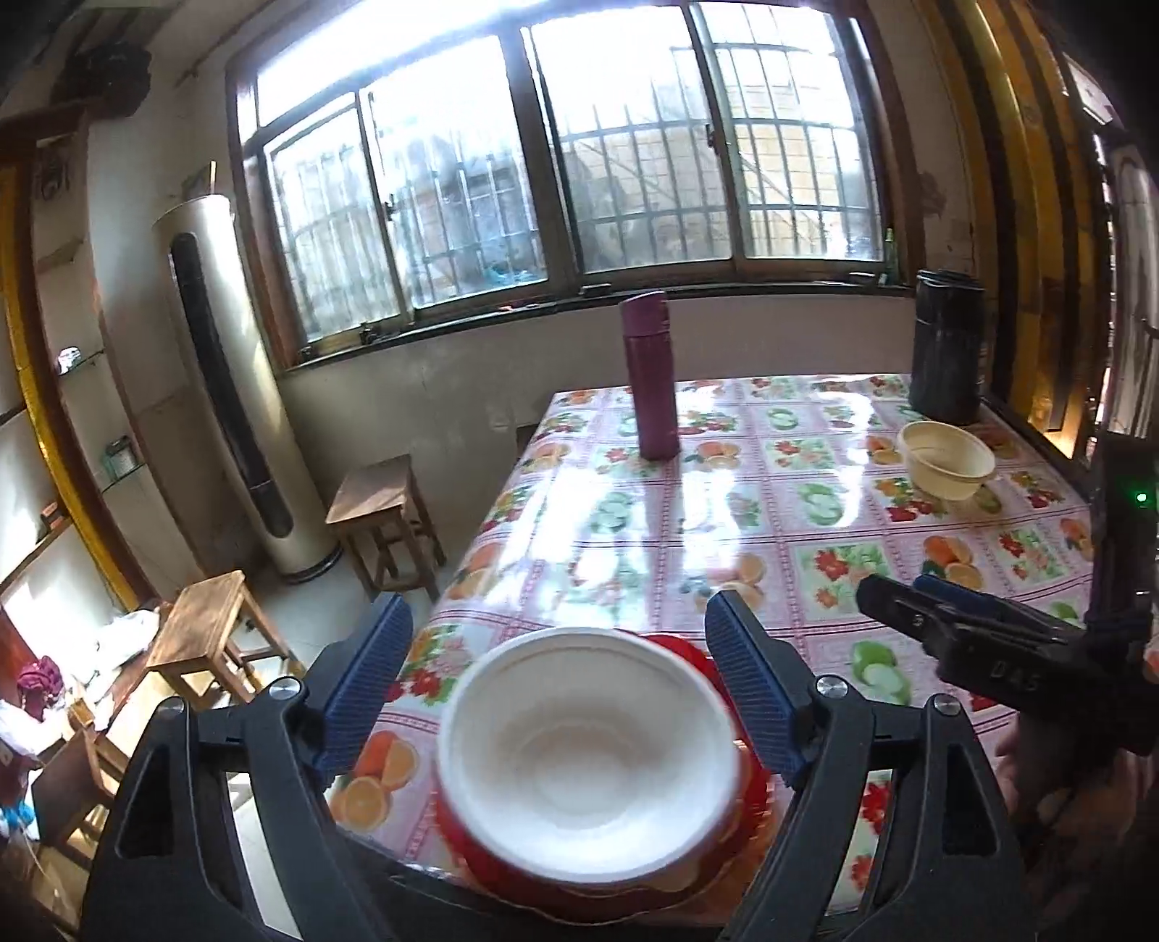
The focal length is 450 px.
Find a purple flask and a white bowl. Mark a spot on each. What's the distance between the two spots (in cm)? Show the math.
Purple flask: pixel (645, 315), depth ≈ 50.4 cm
White bowl: pixel (589, 760), depth ≈ 24.0 cm
Gap across the image ≈ 37.9 cm
Depth gap = 50.4 - 24.0 = 26.4 cm
Distance = √(gap across the image² + depth gap²) = √(37.9² + 26.4²) = 46.2 cm
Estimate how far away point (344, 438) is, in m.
1.783
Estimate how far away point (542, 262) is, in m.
1.499
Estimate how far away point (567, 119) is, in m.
1.245
